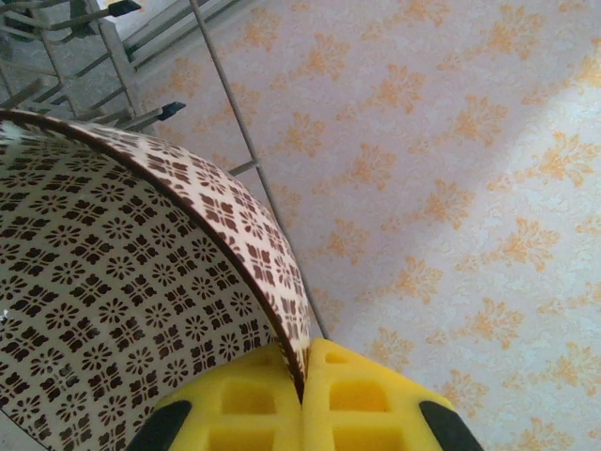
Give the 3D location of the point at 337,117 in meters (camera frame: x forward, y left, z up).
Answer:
(0.439, -0.040, 0.125)

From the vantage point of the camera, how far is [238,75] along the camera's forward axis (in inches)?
18.55

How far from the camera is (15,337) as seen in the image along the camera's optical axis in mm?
123

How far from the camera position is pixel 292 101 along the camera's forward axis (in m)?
0.453

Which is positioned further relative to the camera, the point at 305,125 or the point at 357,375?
the point at 305,125

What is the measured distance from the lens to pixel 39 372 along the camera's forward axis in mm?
125

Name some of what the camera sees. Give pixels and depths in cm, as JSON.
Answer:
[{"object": "brown-lattice bowl", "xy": [113, 282], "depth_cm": 13.6}]

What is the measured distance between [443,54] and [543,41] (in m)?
0.094

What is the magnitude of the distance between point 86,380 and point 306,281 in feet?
1.151

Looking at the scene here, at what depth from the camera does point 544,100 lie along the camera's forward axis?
372 millimetres

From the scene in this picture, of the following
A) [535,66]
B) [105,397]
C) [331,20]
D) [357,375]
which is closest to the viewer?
[357,375]

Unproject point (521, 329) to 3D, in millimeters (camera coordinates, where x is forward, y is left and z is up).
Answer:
(401, -239, -118)

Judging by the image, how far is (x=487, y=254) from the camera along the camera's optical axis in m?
0.404

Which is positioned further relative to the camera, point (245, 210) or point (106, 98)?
point (106, 98)

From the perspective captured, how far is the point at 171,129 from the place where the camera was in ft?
1.665

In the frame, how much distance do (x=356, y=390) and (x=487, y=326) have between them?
0.402m

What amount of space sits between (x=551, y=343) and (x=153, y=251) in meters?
0.430

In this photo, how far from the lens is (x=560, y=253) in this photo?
383 mm
